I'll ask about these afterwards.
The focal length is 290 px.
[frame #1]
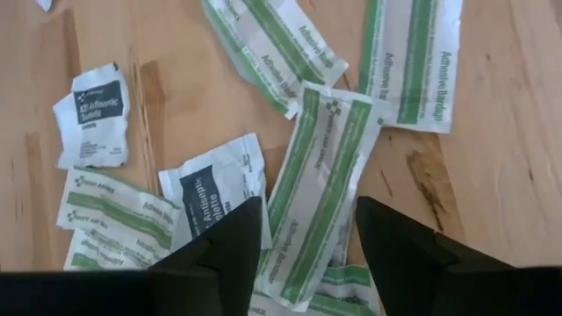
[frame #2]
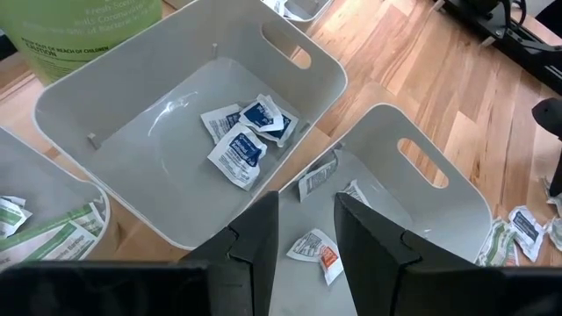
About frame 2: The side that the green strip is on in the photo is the left.
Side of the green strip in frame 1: left.
